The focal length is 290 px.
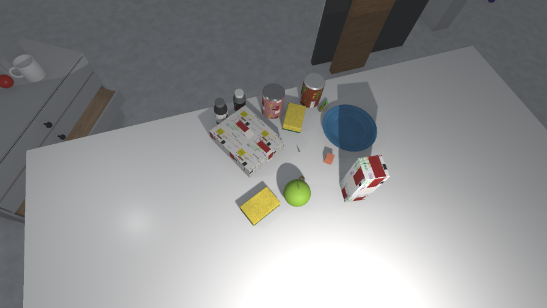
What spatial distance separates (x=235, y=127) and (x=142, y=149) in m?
0.310

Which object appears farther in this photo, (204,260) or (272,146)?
(272,146)

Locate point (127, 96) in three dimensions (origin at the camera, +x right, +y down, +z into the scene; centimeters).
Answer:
(-101.8, -39.9, 203.2)

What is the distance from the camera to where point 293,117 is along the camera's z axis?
1002 mm

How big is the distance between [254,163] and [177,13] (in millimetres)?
2120

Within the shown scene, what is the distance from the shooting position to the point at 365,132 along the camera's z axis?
3.351 feet

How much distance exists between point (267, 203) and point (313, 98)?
0.400 m

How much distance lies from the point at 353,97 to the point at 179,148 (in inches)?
25.94

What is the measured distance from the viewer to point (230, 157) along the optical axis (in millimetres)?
937

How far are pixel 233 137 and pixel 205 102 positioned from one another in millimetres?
1224

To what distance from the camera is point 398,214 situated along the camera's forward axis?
2.951 ft

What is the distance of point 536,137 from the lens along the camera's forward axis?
3.522ft

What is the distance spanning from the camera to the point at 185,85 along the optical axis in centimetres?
211.3

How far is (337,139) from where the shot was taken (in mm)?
1000

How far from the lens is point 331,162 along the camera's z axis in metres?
0.947

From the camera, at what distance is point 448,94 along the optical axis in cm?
113.9

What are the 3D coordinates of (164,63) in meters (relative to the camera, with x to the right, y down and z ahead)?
(-0.821, -0.679, 2.191)

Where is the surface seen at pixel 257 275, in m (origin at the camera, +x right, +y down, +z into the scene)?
(-0.042, 0.330, 0.792)

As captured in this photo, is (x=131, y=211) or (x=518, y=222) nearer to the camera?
(x=131, y=211)

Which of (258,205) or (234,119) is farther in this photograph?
(234,119)

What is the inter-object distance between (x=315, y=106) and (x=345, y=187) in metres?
0.335
